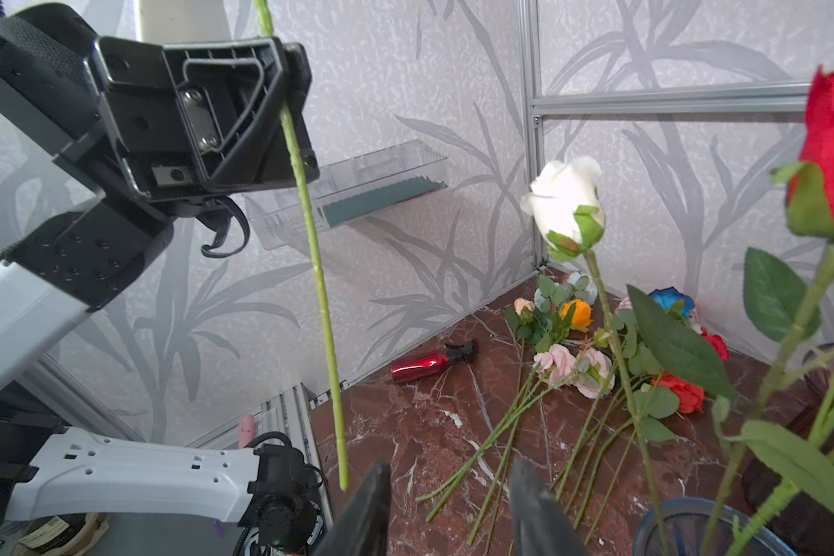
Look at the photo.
To approach the white rose at pixel <565, 182>, should a gripper at the image's centre head right or left in the picture?
Answer:
Right.
Splitting the image down the middle and listing items per half, on which half's list, left or right, does the white rose at pixel <565, 182> not appear?
Answer:
Left.
